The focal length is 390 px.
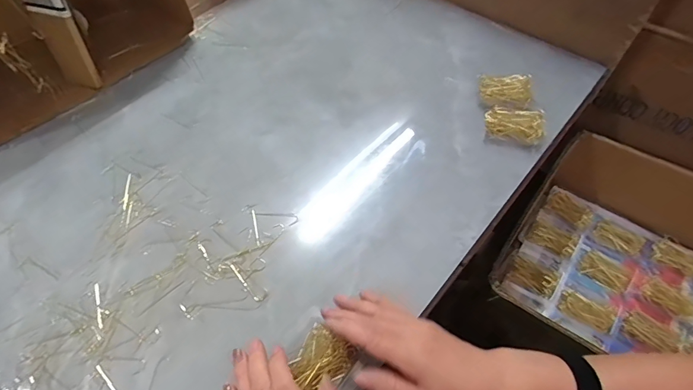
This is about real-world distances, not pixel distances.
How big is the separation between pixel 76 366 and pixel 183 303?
0.11m

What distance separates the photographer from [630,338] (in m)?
0.54

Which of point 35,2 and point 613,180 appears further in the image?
point 613,180

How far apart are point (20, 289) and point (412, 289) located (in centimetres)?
41.7

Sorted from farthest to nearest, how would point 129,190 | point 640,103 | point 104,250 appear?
point 640,103
point 129,190
point 104,250

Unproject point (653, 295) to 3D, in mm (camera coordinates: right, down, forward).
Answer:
(465, 152, 580)

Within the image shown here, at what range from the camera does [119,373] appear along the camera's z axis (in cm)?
36.9

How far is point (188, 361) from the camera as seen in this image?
1.217 feet

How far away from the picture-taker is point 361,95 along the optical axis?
1.895 ft

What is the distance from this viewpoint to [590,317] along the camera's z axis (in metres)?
0.56

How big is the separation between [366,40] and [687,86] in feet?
1.77

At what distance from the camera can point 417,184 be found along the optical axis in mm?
487

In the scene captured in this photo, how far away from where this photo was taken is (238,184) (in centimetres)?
49.0

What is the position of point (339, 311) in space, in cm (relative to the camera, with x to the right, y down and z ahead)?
(-0.7, 10.8, 35.9)

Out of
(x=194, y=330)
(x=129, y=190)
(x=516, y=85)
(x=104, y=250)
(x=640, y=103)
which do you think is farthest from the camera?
(x=640, y=103)

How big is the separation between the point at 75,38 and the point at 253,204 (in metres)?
0.35

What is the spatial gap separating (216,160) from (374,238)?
0.764 feet

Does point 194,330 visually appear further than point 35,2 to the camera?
No

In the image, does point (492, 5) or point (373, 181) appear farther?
point (492, 5)

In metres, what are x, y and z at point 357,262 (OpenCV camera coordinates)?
(0.012, 0.073, 0.423)

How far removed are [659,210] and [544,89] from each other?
0.30 meters

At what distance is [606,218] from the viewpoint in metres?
0.67

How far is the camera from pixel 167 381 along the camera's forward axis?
14.30 inches
